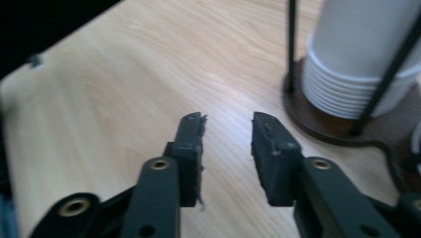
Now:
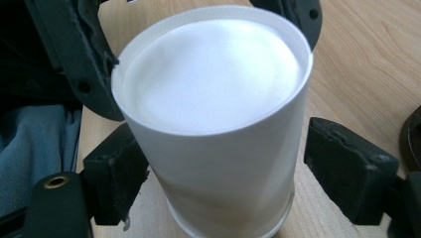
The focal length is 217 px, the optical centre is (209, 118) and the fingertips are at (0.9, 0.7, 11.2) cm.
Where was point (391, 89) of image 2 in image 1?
[268, 69]
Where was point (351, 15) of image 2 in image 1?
[225, 22]
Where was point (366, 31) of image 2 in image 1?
[239, 31]
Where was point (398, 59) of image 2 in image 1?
[266, 46]
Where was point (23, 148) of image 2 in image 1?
out of view
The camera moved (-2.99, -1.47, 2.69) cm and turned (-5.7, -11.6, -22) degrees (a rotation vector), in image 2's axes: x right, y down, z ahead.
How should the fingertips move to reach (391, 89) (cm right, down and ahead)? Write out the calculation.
In image 1: (268, 69)
Lens distortion: small
Without the rotation = (268, 69) rotated by (5.7, 11.6, 22) degrees = (340, 79)
Disparity in x = 340 − 391 = -51 px
Pixels from centre = 340 − 209 = 131 px
Depth = (focal length × move right − pixels from centre × move ahead) ÷ disparity = (217 × (-2.99) − 131 × 2.69) ÷ (-51) = (-648.83 − 352.39) ÷ (-51) = -1001.22 ÷ (-51) = 19.6 cm
Right of the camera ≈ 16.6 cm
Down from the camera ≈ -2.7 cm
From the fingertips = (right, down, depth) − fingertips = (16.6, -2.7, 19.6) − (0.9, 0.7, 11.2) = (15.7, -3.4, 8.4) cm
Between the fingers? no
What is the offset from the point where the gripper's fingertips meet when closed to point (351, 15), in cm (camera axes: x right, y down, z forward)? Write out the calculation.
In image 1: (225, 22)
Lens distortion: small
Without the rotation = (225, 22) rotated by (5.7, 11.6, 22) degrees = (315, 13)
Disparity in x = 315 − 351 = -36 px
Pixels from centre = 315 − 209 = 106 px
Depth = (focal length × move right − pixels from centre × move ahead) ÷ disparity = (217 × (-2.99) − 106 × 2.69) ÷ (-36) = (-648.83 − 285.14) ÷ (-36) = -933.97 ÷ (-36) = 25.9 cm
Right of the camera ≈ 17.2 cm
Down from the camera ≈ -12.5 cm
From the fingertips = (right, down, depth) − fingertips = (17.2, -12.5, 25.9) − (0.9, 0.7, 11.2) = (16.3, -13.2, 14.7) cm
Between the fingers? no
